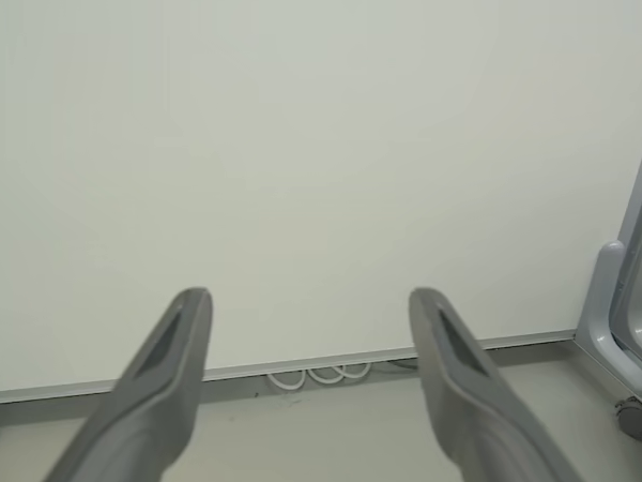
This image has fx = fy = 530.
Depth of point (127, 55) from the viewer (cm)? 56.3 cm
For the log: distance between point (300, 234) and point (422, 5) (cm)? 30.5 cm
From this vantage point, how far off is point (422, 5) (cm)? 59.9 cm
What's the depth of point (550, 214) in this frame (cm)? 75.5 cm
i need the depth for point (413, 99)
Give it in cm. 64.3 cm
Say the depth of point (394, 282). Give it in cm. 75.1 cm
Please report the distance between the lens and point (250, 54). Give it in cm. 58.6 cm
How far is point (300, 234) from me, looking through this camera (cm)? 69.1 cm
